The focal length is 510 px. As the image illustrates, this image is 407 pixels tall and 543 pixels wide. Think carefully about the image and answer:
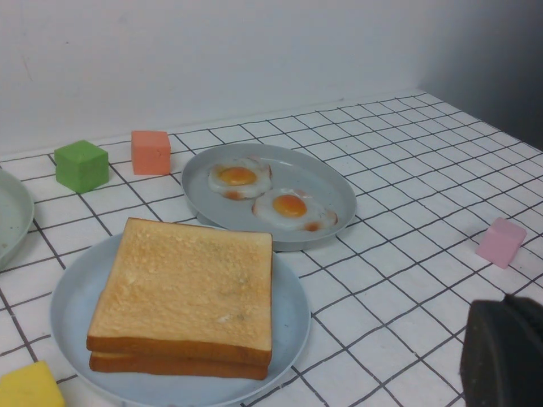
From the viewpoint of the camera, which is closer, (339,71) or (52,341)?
(52,341)

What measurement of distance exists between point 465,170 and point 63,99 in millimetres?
570

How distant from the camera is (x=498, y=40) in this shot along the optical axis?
1090mm

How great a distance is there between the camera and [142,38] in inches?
23.42

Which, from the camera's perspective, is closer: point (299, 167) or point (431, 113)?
point (299, 167)

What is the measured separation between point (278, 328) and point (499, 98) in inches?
41.44

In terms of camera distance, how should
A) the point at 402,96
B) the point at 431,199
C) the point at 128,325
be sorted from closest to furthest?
the point at 128,325 → the point at 431,199 → the point at 402,96

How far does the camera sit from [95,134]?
623mm

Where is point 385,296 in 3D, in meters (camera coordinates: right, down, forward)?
(0.109, 0.089, 0.483)

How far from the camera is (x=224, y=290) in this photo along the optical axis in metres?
0.381

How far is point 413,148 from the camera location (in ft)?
2.688

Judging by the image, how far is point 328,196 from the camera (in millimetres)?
619

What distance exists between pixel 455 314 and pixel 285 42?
444mm

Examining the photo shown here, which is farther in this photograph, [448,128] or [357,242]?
[448,128]

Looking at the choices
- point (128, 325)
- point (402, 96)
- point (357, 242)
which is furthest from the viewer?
point (402, 96)

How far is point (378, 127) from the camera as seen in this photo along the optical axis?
2.848 feet

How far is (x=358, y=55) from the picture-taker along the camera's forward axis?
840 mm

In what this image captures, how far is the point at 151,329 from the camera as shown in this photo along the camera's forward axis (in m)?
0.342

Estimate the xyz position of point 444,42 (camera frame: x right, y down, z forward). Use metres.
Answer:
(0.333, -0.311, 0.970)

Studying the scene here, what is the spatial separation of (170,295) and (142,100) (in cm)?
34.1

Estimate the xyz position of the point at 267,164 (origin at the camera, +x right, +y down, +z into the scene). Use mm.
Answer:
(-4, -48, 635)

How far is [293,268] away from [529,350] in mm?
404

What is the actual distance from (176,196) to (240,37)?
24.6 cm
